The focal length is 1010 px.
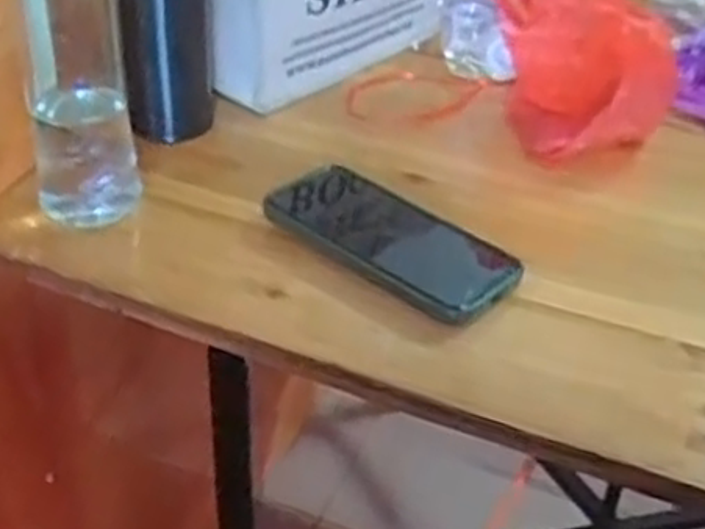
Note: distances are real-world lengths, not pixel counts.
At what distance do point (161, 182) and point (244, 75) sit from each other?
0.439 feet

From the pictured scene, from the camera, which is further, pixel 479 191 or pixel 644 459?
pixel 479 191

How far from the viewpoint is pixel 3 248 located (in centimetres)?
64.4

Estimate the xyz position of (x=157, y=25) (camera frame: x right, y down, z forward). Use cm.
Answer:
(-14.1, -17.2, 72.3)

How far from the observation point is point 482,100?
2.726ft

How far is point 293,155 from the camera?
757 millimetres

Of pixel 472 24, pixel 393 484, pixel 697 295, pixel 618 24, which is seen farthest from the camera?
pixel 393 484

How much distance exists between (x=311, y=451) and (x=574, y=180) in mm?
753

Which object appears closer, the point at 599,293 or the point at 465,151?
the point at 599,293

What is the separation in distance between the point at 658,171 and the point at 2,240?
46.9 centimetres

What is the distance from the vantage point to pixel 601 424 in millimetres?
544

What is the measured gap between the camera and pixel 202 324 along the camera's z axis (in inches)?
23.75

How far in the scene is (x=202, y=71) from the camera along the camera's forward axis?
76.6 cm

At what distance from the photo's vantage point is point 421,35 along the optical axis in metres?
0.917

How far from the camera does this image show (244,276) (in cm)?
63.6

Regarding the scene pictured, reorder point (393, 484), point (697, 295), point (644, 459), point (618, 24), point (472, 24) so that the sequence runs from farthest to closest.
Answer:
point (393, 484) → point (472, 24) → point (618, 24) → point (697, 295) → point (644, 459)

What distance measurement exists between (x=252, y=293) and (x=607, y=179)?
0.921 ft

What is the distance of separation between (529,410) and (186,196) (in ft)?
0.970

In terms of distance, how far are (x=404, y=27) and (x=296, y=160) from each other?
0.215m

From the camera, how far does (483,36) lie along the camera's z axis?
0.880 metres

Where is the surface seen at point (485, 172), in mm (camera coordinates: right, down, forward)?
(97, -67, 747)

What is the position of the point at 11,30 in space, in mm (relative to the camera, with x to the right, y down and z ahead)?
(-231, -159, 674)
